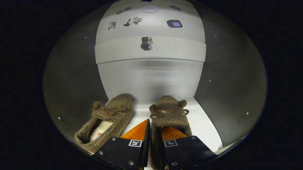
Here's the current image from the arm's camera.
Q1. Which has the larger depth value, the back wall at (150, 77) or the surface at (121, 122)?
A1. The back wall at (150, 77) is further away.

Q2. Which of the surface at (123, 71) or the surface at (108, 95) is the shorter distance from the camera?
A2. The surface at (123, 71) is in front.

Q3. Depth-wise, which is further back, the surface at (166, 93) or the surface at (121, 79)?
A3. The more distant is the surface at (166, 93).

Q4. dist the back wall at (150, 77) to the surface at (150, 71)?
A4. About 0.021 m, straight-line.

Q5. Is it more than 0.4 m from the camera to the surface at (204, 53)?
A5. no

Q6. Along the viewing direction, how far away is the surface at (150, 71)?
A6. 0.210 m, roughly.

